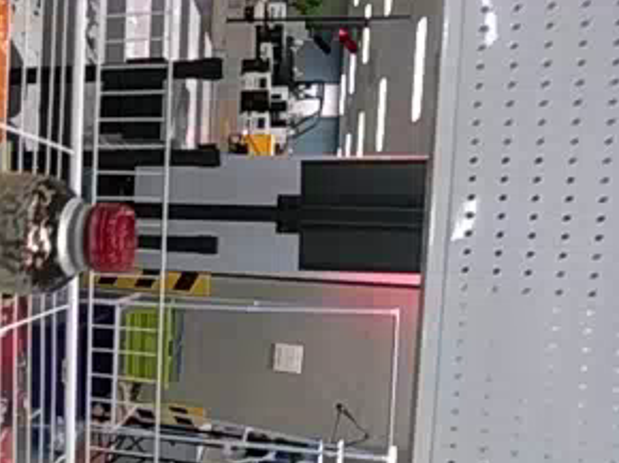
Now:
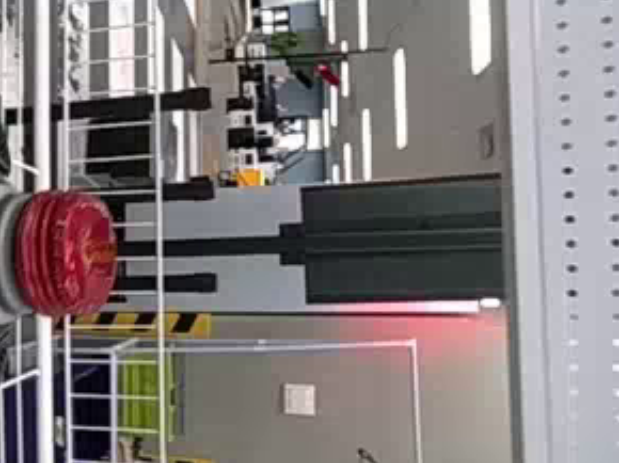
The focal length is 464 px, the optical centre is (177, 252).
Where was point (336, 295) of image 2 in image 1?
[326, 263]
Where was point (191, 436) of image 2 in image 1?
[184, 384]
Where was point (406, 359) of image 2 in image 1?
[389, 327]
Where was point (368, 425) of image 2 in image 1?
[348, 385]
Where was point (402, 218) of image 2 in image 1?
[392, 196]
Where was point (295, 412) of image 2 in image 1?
[283, 370]
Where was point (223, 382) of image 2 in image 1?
[217, 338]
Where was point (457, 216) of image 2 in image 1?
hidden
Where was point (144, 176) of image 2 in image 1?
[154, 138]
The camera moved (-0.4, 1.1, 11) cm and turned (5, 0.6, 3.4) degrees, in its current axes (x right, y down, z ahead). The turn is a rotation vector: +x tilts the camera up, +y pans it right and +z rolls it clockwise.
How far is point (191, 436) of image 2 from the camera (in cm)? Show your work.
In image 1: (184, 384)
Lens distortion: small
Corrected for the turn = (184, 384) rotated by (-5, -0.6, -3.4) degrees = (189, 428)
Parallax in y = 428 - 436 = -8 px, too small to triangulate
Estimated depth ~ 198.2 cm
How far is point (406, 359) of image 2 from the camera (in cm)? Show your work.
In image 1: (389, 327)
Lens distortion: small
Corrected for the turn = (389, 327) rotated by (-5, -0.6, -3.4) degrees = (392, 356)
Parallax in x = 392 - 406 = -14 px
Pixels from centre = 392 - 177 = 215 px
Depth = (focal length * move right - pixels from centre * move ahead) / parallax = (464 * (-0.4) - 215 * 11) / (-14) = (-185.6 - 2365) / (-14) = -2550.6 / (-14) = 182.2 cm
